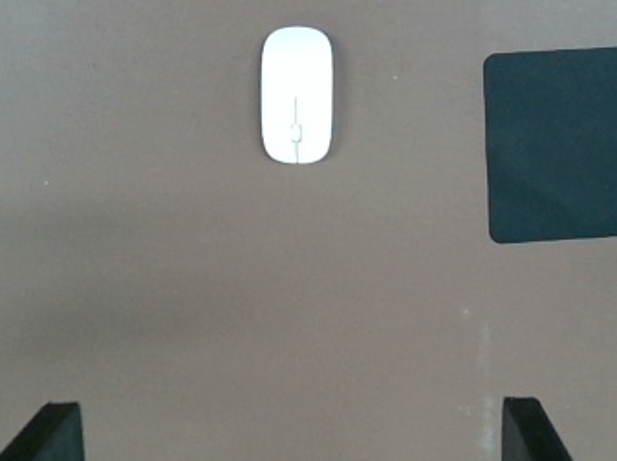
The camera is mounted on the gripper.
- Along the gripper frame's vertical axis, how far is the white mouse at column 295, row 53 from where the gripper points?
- up 10.0 centimeters
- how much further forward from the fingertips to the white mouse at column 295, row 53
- 42.9 centimeters
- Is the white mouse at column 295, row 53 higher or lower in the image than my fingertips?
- higher
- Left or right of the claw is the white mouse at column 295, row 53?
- left
